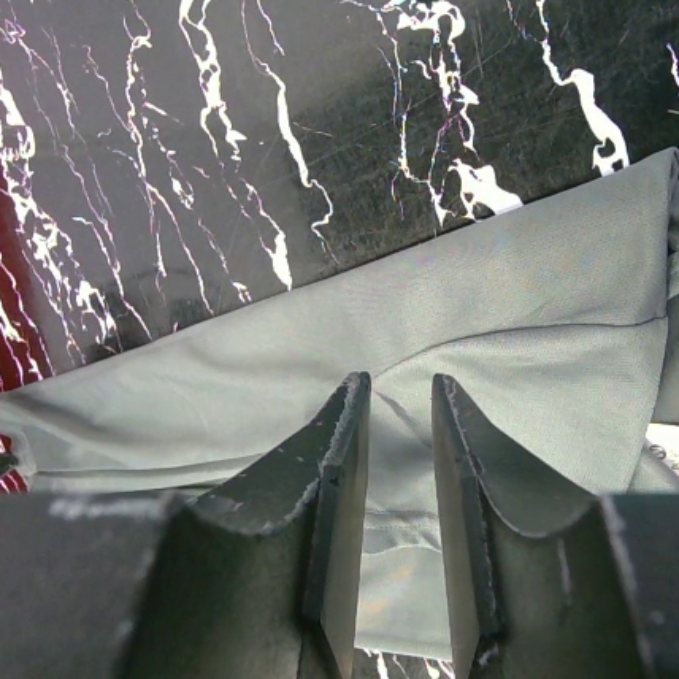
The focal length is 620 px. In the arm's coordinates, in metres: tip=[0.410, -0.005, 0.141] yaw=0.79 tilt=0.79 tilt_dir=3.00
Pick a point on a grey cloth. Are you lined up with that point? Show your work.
Grey cloth: at (578, 310)
Where the gripper would land if lowered vertically: (555, 285)
Error right in the image ~ 0.010 m
Error up in the image ~ -0.009 m
Image right, in the arm's axes = (cos(yaw), sin(yaw)) = (cos(0.79), sin(0.79)) = (0.704, 0.710)
Image up, in the arm's axes = (-sin(yaw), cos(yaw)) = (-0.710, 0.704)
Move = error right * image right + error up * image up = 0.010 * (0.704, 0.710) + (-0.009) * (-0.710, 0.704) = (0.013, 0.001) m
Goal = tip + move = (0.410, -0.005) + (0.013, 0.001) = (0.423, -0.004) m
Distance to move = sqrt(0.013**2 + 0.001**2) = 0.013 m
Lined up (within 0.02 m)? 0.013 < 0.02, so yes
